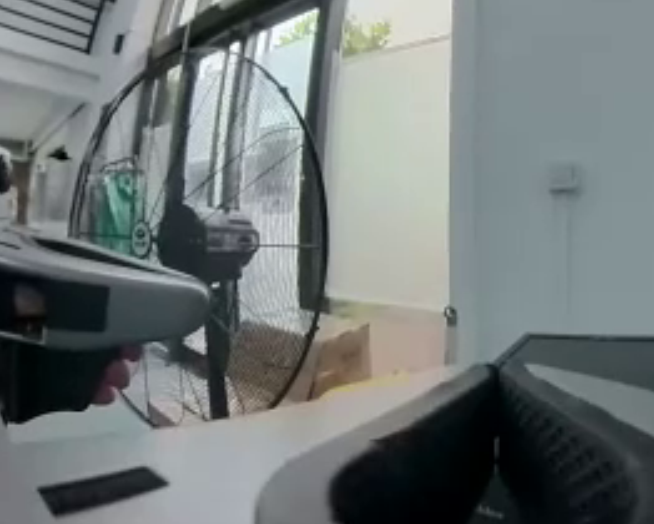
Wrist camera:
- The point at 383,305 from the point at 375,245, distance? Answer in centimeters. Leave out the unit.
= 29.2
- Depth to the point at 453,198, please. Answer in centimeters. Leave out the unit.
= 118.6
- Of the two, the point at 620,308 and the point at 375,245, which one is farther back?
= point at 375,245
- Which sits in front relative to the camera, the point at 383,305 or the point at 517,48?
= point at 517,48
